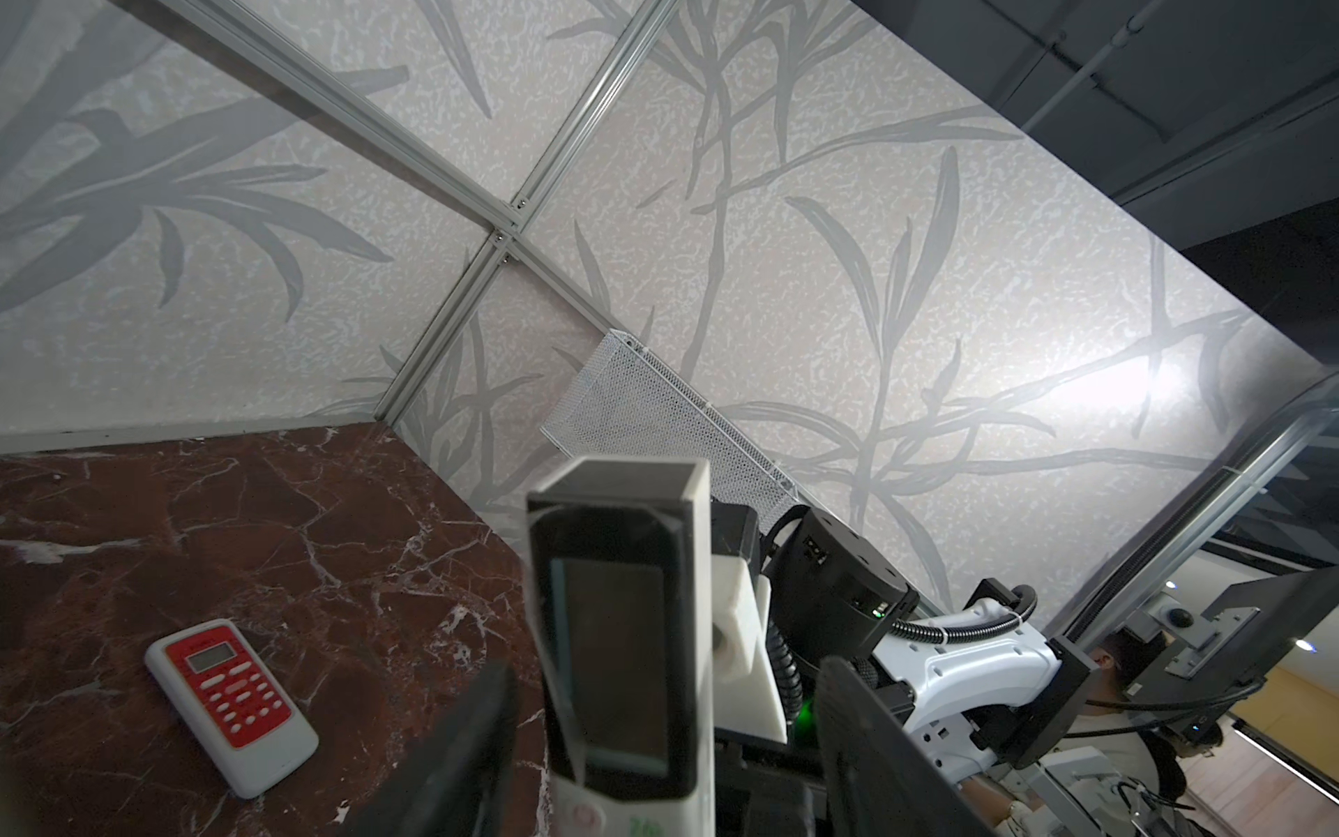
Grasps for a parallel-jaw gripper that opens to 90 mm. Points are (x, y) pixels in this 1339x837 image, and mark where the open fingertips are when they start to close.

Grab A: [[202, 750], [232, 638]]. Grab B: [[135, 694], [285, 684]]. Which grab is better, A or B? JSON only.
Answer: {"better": "B", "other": "too_narrow"}

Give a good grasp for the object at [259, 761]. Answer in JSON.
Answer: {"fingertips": [[169, 741], [283, 680]]}

